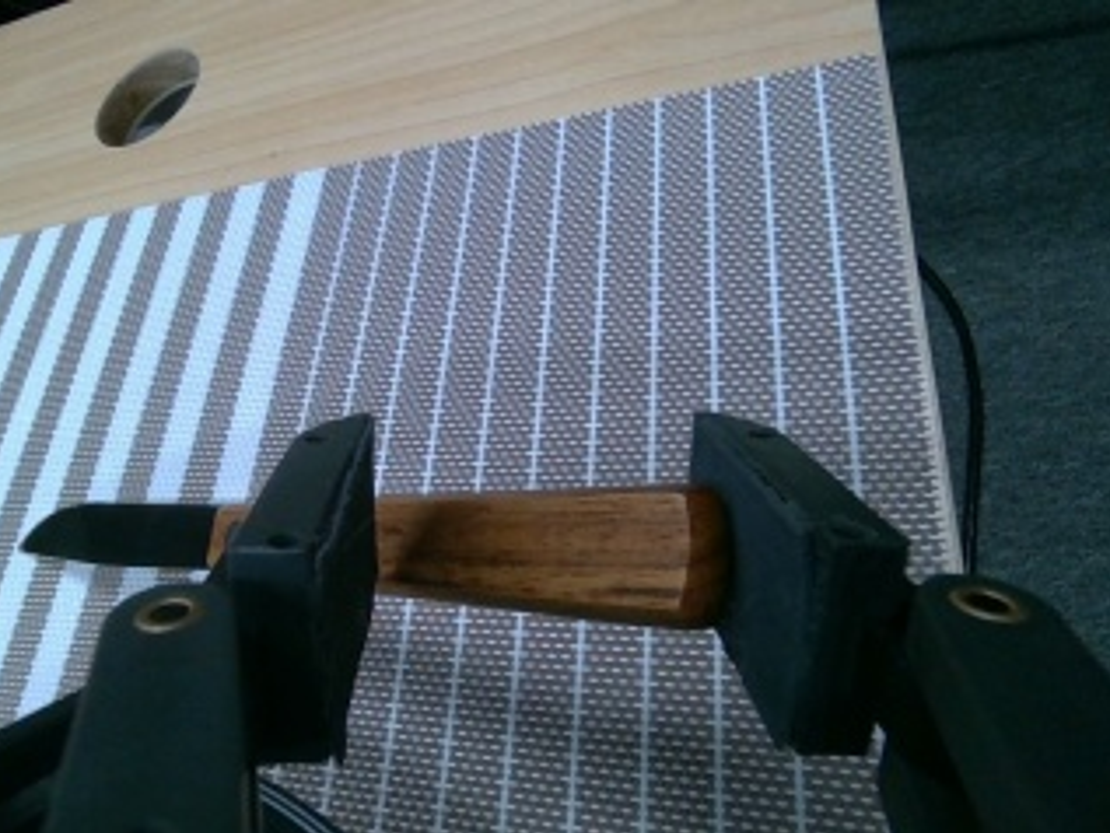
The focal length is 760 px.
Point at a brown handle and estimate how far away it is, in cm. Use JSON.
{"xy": [611, 554], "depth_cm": 9.2}
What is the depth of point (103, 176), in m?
0.283
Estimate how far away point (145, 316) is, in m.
0.239
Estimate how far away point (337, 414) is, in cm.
19.4
